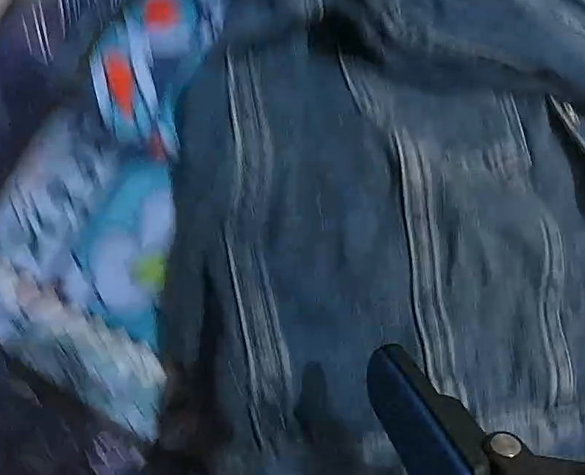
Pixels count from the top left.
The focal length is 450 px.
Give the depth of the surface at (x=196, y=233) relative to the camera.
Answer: 0.150 meters
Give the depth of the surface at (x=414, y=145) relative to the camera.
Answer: 0.195 meters
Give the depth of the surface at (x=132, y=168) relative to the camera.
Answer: 0.145 meters
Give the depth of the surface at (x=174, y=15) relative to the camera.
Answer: 0.146 meters
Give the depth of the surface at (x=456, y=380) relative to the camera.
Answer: 0.147 meters
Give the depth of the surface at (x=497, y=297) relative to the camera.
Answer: 0.168 meters
